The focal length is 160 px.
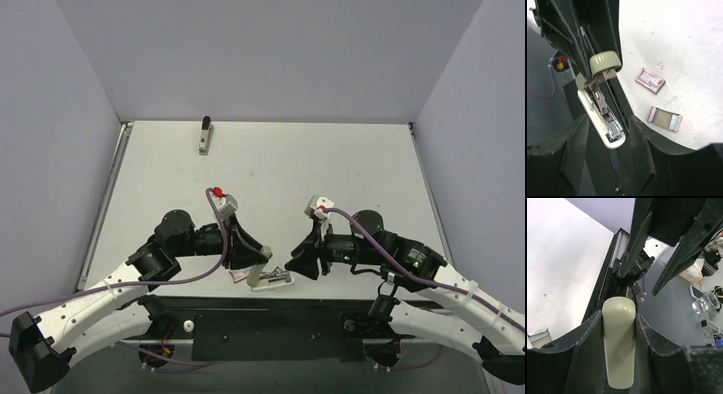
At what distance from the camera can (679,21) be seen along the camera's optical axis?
441mm

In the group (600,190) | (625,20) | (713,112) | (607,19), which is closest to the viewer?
(607,19)

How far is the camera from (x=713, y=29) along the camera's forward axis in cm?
40.7

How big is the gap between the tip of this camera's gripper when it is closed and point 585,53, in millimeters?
64

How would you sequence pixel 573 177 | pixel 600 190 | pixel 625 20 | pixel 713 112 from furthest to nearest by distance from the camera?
1. pixel 625 20
2. pixel 600 190
3. pixel 713 112
4. pixel 573 177

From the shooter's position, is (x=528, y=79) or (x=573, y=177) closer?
(x=573, y=177)

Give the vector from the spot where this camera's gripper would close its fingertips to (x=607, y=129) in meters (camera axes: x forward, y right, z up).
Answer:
(0.060, -0.007, -0.023)

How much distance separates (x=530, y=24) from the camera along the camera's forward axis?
15.32 inches

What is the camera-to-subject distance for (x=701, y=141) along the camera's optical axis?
0.350 meters

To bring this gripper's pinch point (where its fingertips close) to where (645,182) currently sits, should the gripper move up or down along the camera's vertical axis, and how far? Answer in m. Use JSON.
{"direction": "down", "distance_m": 0.025}

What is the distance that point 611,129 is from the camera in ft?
0.685

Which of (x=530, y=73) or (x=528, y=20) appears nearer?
(x=528, y=20)

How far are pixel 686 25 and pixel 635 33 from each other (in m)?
0.136

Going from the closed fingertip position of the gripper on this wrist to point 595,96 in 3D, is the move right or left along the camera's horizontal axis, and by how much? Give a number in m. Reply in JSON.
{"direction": "left", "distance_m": 0.023}

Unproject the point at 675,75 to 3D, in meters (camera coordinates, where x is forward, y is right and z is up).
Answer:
(0.405, 0.123, 0.057)

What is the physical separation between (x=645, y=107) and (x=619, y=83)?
100mm

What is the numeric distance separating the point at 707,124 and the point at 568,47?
0.322m

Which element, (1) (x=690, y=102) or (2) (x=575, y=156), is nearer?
(2) (x=575, y=156)

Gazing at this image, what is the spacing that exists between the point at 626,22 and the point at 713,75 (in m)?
0.288

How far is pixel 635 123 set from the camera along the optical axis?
0.116 metres

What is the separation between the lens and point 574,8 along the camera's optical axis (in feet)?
0.448

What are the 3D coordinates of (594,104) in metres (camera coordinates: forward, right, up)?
(0.214, -0.040, -0.008)

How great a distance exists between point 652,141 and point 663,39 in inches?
16.06

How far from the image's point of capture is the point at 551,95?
504mm

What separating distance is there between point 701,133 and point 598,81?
0.923 ft

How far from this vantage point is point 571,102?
18.64 inches

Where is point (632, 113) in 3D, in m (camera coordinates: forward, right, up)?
(0.415, 0.019, -0.039)
